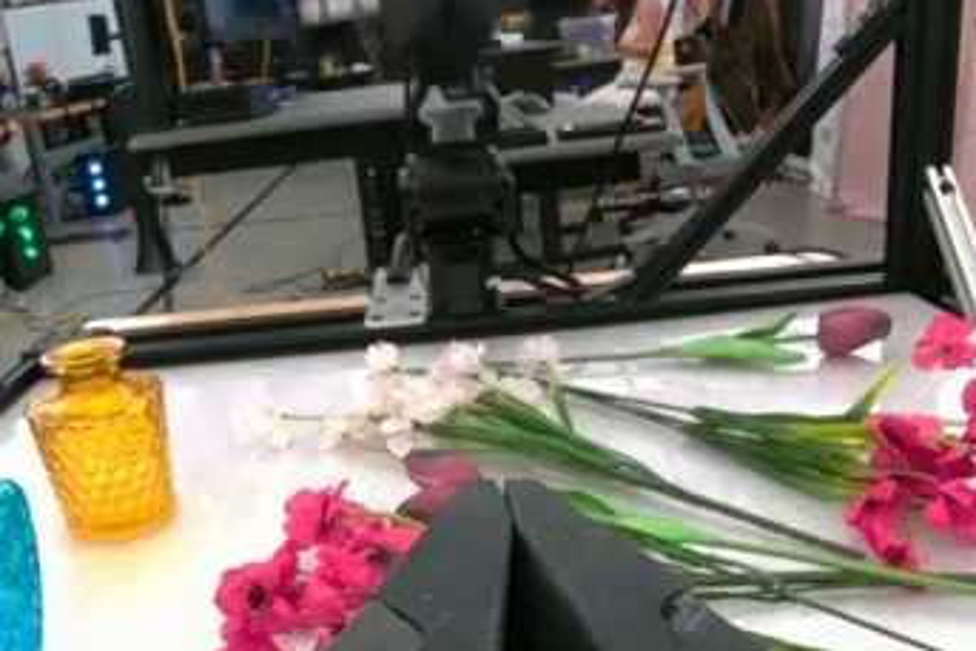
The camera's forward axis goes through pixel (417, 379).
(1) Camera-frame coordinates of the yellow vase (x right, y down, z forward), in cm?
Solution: (-17.2, 2.0, 49.6)
